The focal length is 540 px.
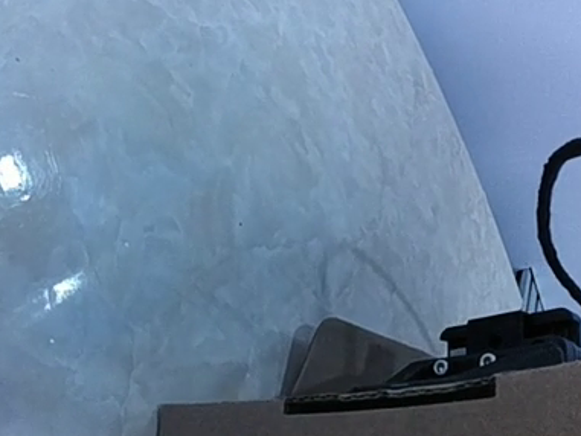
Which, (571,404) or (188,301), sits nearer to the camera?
(571,404)

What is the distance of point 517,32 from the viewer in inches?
22.21

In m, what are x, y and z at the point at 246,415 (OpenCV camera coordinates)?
(-0.013, 0.061, 0.159)

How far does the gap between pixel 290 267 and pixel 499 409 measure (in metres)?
0.155

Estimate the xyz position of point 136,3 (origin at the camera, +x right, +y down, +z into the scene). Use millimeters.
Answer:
(-69, -98, 226)

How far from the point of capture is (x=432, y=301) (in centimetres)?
38.9

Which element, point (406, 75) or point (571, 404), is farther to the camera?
point (406, 75)

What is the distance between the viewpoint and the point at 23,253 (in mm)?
155

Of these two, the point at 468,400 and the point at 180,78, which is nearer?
the point at 468,400

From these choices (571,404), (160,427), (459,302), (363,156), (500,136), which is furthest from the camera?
(500,136)

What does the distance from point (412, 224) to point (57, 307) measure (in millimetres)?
290

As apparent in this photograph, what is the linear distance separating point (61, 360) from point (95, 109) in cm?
9.5

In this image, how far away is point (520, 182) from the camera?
2.092 feet

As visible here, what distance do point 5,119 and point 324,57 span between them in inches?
9.50

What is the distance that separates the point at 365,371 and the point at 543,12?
481mm

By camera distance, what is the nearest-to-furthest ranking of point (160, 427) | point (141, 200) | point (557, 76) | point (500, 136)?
point (160, 427) → point (141, 200) → point (557, 76) → point (500, 136)

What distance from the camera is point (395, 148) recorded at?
40.8cm

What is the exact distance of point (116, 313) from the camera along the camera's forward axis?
0.583 ft

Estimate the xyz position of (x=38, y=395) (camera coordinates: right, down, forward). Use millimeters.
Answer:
(-76, 54, 146)

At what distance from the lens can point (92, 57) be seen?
0.650 feet

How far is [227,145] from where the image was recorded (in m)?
0.251

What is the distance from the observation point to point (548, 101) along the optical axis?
1.905 feet

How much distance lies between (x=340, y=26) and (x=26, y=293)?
321mm
